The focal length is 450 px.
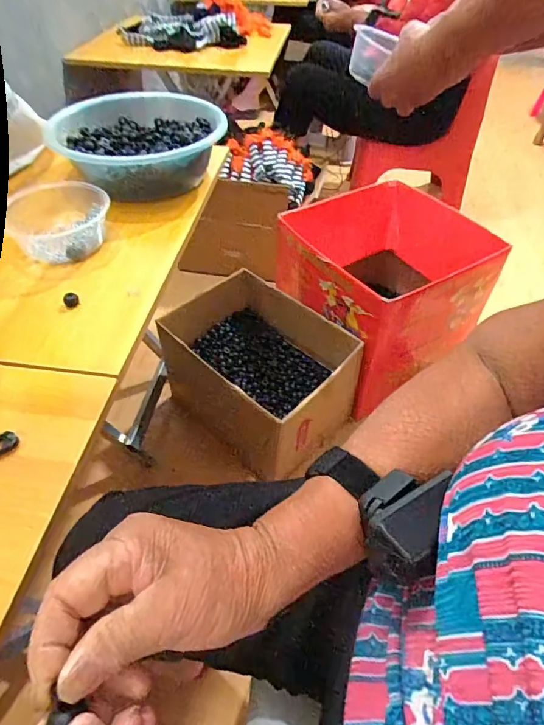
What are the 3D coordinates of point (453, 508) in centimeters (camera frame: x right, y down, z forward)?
(8.7, 7.0, 21.6)

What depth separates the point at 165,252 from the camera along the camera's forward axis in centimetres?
69.0

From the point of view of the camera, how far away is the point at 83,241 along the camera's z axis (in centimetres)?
60.7

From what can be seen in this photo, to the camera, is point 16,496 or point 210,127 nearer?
point 16,496

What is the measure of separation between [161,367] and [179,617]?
2.815ft

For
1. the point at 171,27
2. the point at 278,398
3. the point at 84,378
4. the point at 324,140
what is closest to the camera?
the point at 84,378

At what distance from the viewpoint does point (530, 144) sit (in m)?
2.121

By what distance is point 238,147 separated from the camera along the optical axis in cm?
119.2

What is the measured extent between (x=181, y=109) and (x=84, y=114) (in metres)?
0.164

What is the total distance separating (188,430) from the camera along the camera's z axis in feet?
3.248

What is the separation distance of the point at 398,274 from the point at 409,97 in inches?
26.12

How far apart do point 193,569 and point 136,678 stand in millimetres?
54

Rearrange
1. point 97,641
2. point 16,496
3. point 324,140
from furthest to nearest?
point 324,140, point 16,496, point 97,641

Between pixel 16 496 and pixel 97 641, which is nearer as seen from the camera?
pixel 97 641

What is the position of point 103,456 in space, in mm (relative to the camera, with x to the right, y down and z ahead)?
(-338, 188, 900)

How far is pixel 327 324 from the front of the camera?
3.062 ft

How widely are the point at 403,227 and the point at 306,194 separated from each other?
0.297 m

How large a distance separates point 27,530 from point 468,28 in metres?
0.614

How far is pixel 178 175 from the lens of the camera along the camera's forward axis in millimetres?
698

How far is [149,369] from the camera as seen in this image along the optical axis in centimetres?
112.5

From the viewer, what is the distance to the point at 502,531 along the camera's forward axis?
17.9cm

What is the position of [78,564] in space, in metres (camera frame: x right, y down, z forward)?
(-0.095, 0.099, 0.220)

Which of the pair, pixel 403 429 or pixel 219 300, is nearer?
pixel 403 429
